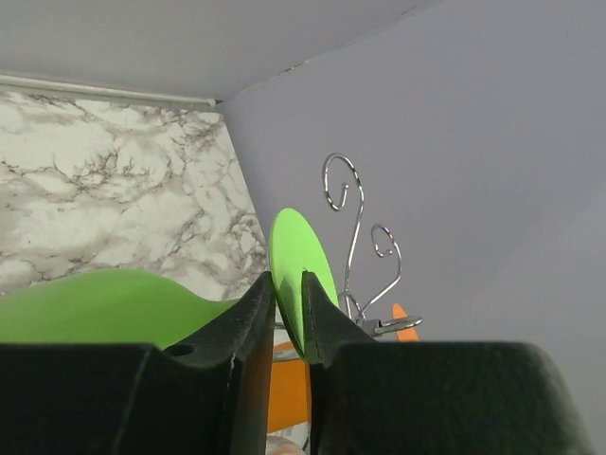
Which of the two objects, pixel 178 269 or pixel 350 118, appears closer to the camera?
pixel 178 269

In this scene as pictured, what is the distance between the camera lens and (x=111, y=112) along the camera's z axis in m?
0.526

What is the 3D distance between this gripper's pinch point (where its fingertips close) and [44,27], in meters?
0.407

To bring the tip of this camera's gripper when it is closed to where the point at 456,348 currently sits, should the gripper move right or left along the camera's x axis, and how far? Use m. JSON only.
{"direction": "right", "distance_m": 0.020}

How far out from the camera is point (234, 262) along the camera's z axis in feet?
2.310

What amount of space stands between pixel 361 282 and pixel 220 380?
2.561 feet

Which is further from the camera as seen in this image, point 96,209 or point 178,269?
point 178,269

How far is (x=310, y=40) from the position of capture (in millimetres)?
637

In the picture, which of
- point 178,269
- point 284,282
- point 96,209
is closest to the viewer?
point 284,282

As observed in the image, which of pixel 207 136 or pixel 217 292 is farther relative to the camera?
pixel 207 136

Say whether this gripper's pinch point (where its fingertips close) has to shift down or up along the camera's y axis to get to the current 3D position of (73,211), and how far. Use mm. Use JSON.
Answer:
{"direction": "up", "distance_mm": 43}

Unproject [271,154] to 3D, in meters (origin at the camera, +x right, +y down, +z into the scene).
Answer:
(-0.077, -0.169, 0.816)

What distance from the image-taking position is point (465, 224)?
0.708m

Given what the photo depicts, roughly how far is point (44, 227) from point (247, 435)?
430 millimetres

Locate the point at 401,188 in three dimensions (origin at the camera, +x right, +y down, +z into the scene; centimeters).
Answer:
(19.0, -8.7, 73.6)

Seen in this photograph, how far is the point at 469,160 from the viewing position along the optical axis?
678 millimetres

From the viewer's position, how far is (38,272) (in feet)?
1.267

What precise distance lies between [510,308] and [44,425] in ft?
2.672

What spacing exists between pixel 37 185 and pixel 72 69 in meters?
0.165

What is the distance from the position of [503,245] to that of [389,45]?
42.7 centimetres

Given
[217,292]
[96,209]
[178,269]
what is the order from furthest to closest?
[217,292] → [178,269] → [96,209]

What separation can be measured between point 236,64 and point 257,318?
0.642 metres

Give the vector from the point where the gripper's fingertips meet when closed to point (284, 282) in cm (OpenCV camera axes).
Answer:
(-0.2, 0.1, -0.4)

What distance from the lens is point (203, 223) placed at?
2.127ft

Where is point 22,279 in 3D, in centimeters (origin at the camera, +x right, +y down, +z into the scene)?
(-28.8, 4.8, 37.2)

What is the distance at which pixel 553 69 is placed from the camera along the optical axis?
1.943 feet

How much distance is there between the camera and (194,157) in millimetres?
671
